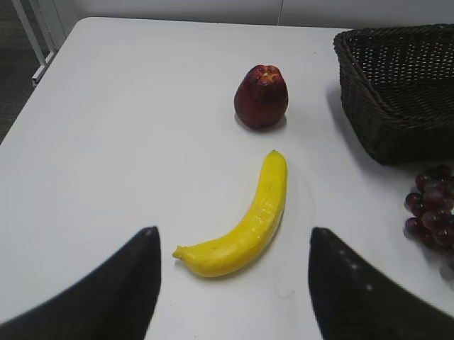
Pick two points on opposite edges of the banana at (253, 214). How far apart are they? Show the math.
True size ~ 14.5 cm
Edge pixels: (196, 273), (287, 180)
Apparent size = sqrt((287 - 196)**2 + (273 - 180)**2) = 130 px
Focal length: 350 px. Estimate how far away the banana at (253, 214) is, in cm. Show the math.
Distance from the camera = focal length * true size / apparent size = 350 * 14.5 / 130 = 39.0 cm
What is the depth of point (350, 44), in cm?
48.9
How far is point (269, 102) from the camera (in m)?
0.450
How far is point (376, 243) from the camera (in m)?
0.376
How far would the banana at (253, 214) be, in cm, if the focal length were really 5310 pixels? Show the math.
Distance from the camera = focal length * true size / apparent size = 5310 * 14.5 / 130 = 592.3 cm
